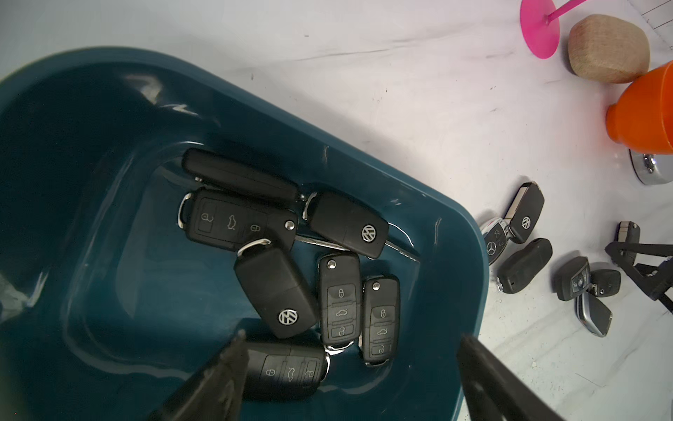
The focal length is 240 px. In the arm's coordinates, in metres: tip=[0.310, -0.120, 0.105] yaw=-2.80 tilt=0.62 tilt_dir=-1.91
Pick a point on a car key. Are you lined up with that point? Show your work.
Car key: at (270, 276)
Spot straight below the gripper: (308, 295)
Error right in the image ≈ -0.024 m
Error up in the image ≈ 0.015 m
Image right, in the arm's axes = (cos(yaw), sin(yaw)) = (cos(-2.80), sin(-2.80)) = (-0.942, -0.335)
Image up, in the arm's axes = (-sin(yaw), cos(yaw)) = (0.335, -0.942)
Move = error right × image right + error up × image up = -0.024 × (-0.942, -0.335) + 0.015 × (0.335, -0.942) = (0.028, -0.006) m
Target = tip + move = (0.310, -0.120) + (0.028, -0.006) = (0.338, -0.126) m
Distance to move = √(0.028² + (-0.006)²) = 0.029 m
Lined up (within 0.02 m)? 0.029 ≥ 0.02, so no
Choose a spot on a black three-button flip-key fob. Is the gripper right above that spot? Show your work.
Black three-button flip-key fob: at (340, 282)
Spot straight below the gripper: (308, 295)
Error right in the image ≈ 0.024 m
Error up in the image ≈ 0.003 m
Image right, in the arm's axes = (cos(yaw), sin(yaw)) = (cos(-2.80), sin(-2.80)) = (-0.942, -0.335)
Image up, in the arm's axes = (-sin(yaw), cos(yaw)) = (0.335, -0.942)
Move = error right × image right + error up × image up = 0.024 × (-0.942, -0.335) + 0.003 × (0.335, -0.942) = (-0.022, -0.011) m
Target = tip + move = (0.310, -0.120) + (-0.022, -0.011) = (0.288, -0.131) m
Distance to move = √((-0.022)² + (-0.011)²) = 0.025 m
Lined up (within 0.02 m)? 0.025 ≥ 0.02, so no
